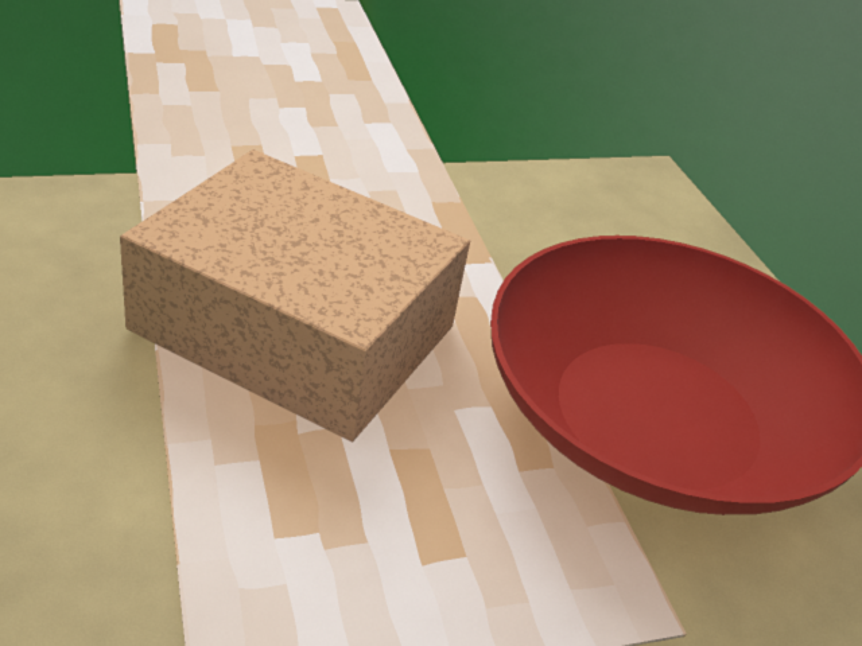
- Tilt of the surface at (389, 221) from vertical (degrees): 90 degrees
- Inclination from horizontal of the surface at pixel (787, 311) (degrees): 65 degrees
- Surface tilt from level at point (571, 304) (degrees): 40 degrees
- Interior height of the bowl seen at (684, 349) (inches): 1.7 inches
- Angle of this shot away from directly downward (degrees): 51 degrees
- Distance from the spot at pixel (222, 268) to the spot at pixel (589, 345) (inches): 8.3 inches
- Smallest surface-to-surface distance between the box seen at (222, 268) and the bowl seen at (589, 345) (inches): 1.0 inches
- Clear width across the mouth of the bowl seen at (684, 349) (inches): 7.5 inches
